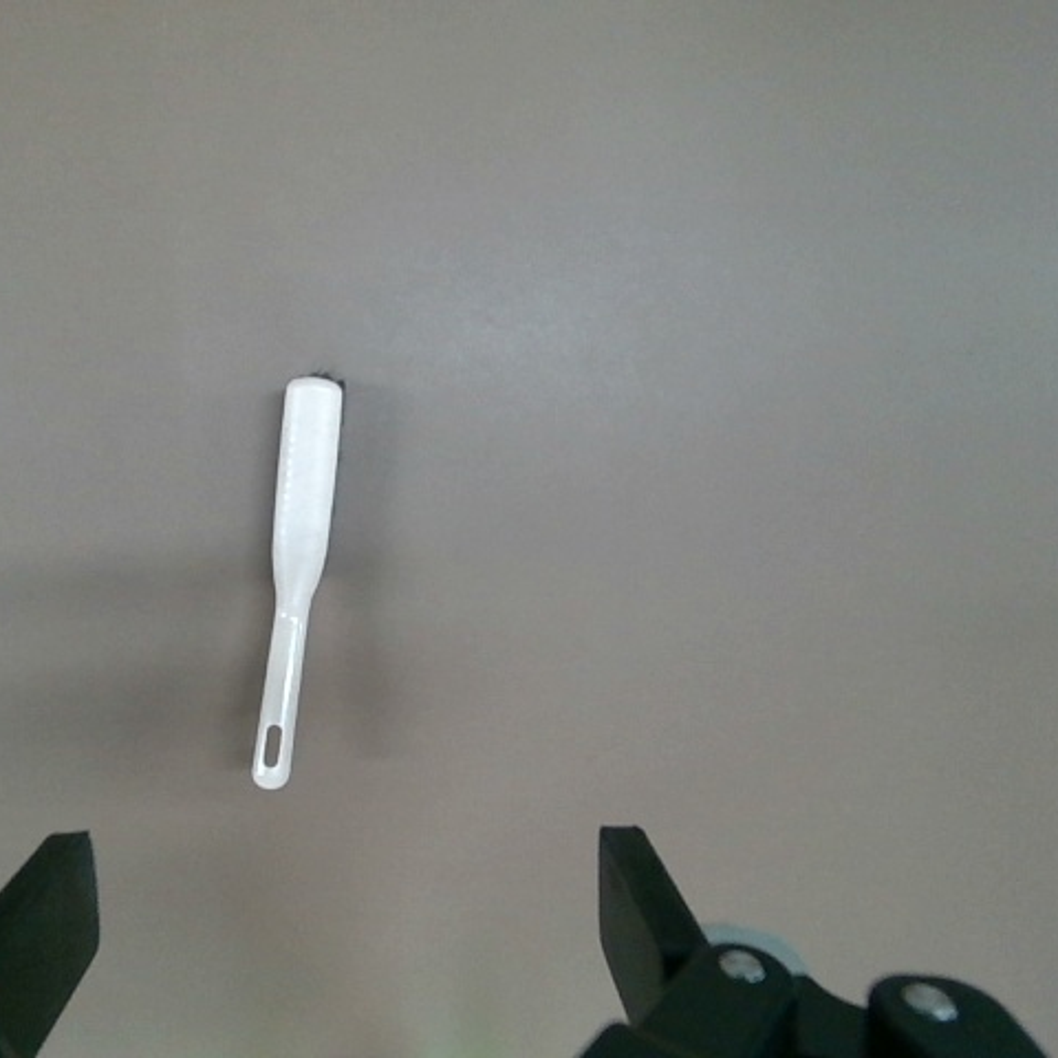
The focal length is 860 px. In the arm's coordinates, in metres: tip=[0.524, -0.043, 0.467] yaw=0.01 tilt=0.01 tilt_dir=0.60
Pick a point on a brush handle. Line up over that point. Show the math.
Brush handle: pixel (289, 627)
Spot straight below the gripper: (379, 542)
Offset right in the image: about -0.063 m
Offset up in the image: about -0.050 m
Image right, in the arm's axes = (cos(yaw), sin(yaw)) = (cos(0.01), sin(0.01)) = (1.000, 0.010)
Image up, in the arm's axes = (-sin(yaw), cos(yaw)) = (-0.010, 1.000)
Move = offset right * image right + offset up * image up = -0.063 * (1.000, 0.010) + (-0.050) * (-0.010, 1.000) = (-0.062, -0.051) m
Target = tip + move = (0.524, -0.043) + (-0.062, -0.051) = (0.462, -0.094) m
Distance to move = sqrt((-0.062)^2 + (-0.051)^2) = 0.080 m
Lined up before moving (within 0.02 m)? 0.080 >= 0.02, so no
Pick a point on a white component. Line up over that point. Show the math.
White component: pixel (314, 397)
Spot straight below the gripper: (379, 542)
Offset right in the image: about -0.041 m
Offset up in the image: about 0.104 m
Image right, in the arm's axes = (cos(yaw), sin(yaw)) = (cos(0.01), sin(0.01)) = (1.000, 0.010)
Image up, in the arm's axes = (-sin(yaw), cos(yaw)) = (-0.010, 1.000)
Move = offset right * image right + offset up * image up = -0.041 * (1.000, 0.010) + 0.104 * (-0.010, 1.000) = (-0.042, 0.104) m
Target = tip + move = (0.524, -0.043) + (-0.042, 0.104) = (0.482, 0.061) m
Distance to move = sqrt((-0.042)^2 + 0.104^2) = 0.112 m
Lined up before moving (within 0.02 m)? 0.112 >= 0.02, so no
